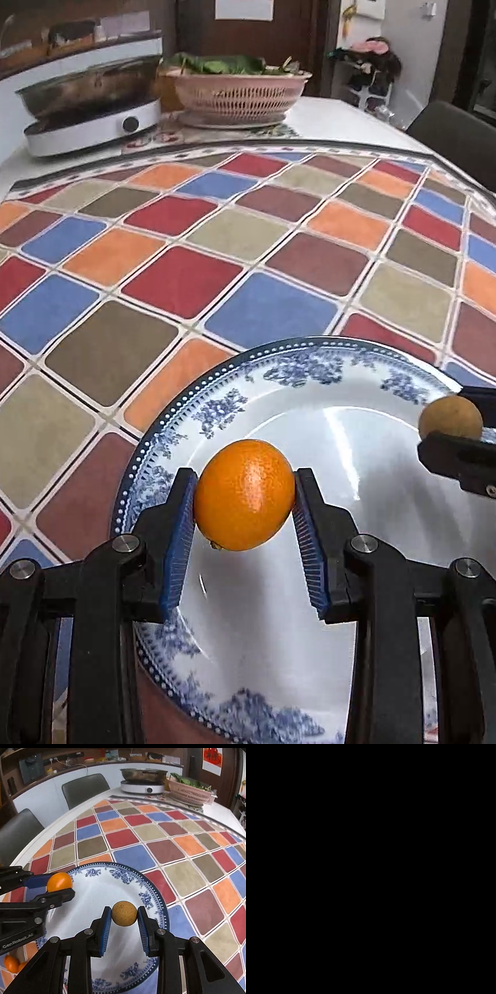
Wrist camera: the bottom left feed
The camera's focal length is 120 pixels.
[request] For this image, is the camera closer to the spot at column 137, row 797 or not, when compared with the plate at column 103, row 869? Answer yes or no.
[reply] no
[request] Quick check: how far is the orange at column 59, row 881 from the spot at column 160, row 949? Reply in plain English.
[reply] A string stretched from the orange at column 59, row 881 to the spot at column 160, row 949 would measure 13 centimeters.
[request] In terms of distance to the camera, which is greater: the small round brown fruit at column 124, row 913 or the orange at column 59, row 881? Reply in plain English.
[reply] Of the small round brown fruit at column 124, row 913 and the orange at column 59, row 881, the more remote from the camera is the orange.
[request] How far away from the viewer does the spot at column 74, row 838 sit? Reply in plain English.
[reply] Along the camera's viewing axis, the spot at column 74, row 838 is 30 centimeters out.
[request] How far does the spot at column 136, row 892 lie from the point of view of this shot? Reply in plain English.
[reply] The spot at column 136, row 892 lies at roughly 18 centimeters from the camera.
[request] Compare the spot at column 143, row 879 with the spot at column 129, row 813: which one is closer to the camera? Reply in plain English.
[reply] Weighing the spot at column 143, row 879 against the spot at column 129, row 813 for camera distance, the nearer is the spot at column 143, row 879.
